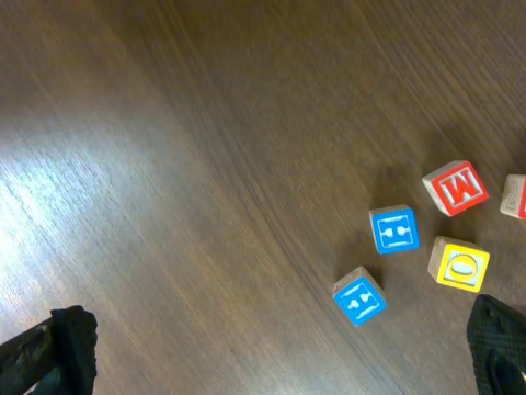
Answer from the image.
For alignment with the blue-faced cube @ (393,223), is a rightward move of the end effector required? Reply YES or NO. YES.
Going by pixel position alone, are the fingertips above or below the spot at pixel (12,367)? Above.
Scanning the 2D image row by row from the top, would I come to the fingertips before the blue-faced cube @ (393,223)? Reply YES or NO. NO.
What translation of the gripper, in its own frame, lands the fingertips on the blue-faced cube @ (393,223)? Right: 9.1 centimetres, down: 6.0 centimetres, forward: 15.7 centimetres.
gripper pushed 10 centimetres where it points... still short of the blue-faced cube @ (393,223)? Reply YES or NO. YES.
